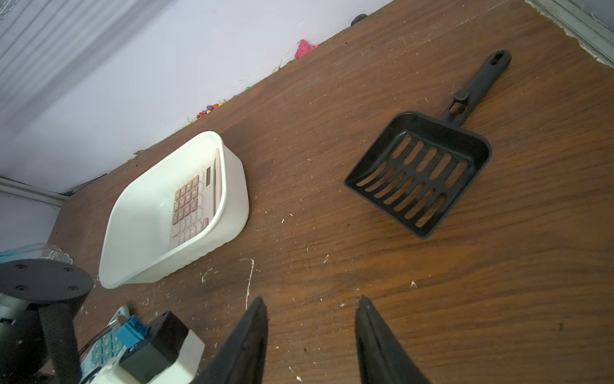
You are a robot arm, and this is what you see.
Camera distance of the spot at column 156, row 354? 15.7 cm
Distance of the spot at column 445, row 119 relative to the spot at column 553, row 339? 19.2 cm
Quick one: depth of the spot at column 568, row 161? 19.2 cm
How far away from the viewer does the spot at column 256, row 333 sit? 8.5 cm
